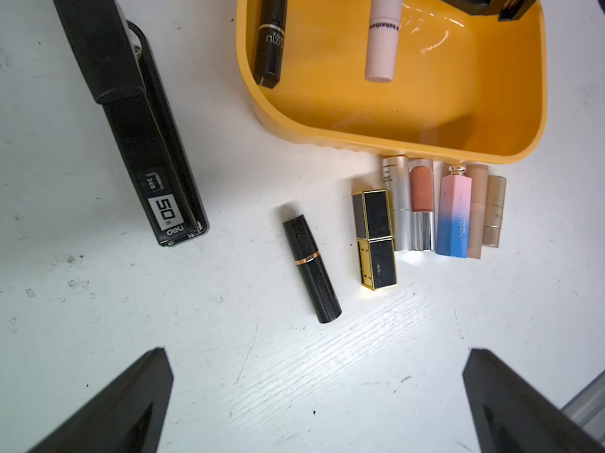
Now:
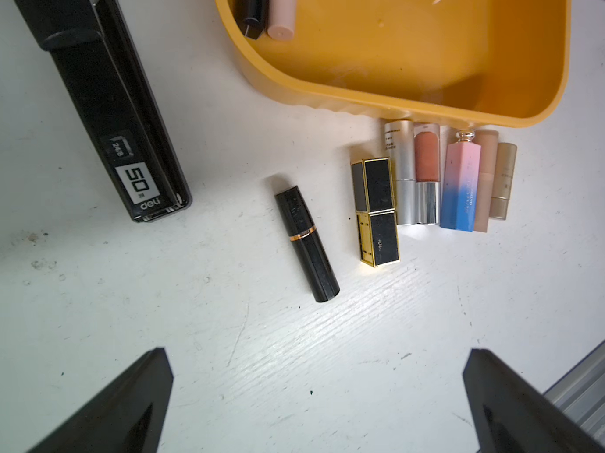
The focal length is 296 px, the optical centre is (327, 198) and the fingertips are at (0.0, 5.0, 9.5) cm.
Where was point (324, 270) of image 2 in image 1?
[327, 292]
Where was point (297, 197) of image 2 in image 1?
[303, 225]
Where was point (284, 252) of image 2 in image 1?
[291, 276]
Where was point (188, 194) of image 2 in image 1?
[206, 222]
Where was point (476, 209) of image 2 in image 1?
[470, 237]
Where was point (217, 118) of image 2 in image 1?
[233, 155]
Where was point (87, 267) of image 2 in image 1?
[115, 286]
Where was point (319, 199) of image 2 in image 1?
[323, 226]
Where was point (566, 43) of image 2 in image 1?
[542, 89]
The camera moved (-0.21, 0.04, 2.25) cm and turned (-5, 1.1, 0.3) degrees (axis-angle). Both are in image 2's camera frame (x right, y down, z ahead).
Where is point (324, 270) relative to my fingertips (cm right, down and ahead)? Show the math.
Match in image 1: (327, 292)
Lens distortion: small
With the camera's turn undone = (327, 292) rotated by (5, -1.1, -0.3) degrees = (322, 264)
Disparity in y = 264 - 270 = -6 px, too small to triangulate
Depth by eye ≈ 20.7 cm
Right of the camera ≈ -0.2 cm
Down from the camera ≈ 4.7 cm
Offset = (right, down, depth) - fingertips = (-0.2, 4.7, 20.7) - (0.0, 5.0, 9.5) = (-0.2, -0.3, 11.2) cm
Between the fingers? no
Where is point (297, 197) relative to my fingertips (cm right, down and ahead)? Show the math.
Match in image 1: (303, 225)
Lens distortion: small
With the camera's turn undone = (303, 225) rotated by (5, -1.1, -0.3) degrees = (297, 199)
Disparity in y = 199 - 197 = 2 px, too small to triangulate
Depth by eye ≈ 20.1 cm
Right of the camera = (x - centre x) * depth / focal length = (297 - 327) * 20.1 / 296 = -2.0 cm
Down from the camera = (y - centre y) * depth / focal length = (197 - 198) * 20.1 / 296 = -0.1 cm
Offset = (right, down, depth) - fingertips = (-2.0, -0.1, 20.1) - (0.0, 5.0, 9.5) = (-2.0, -5.1, 10.6) cm
Between the fingers? no
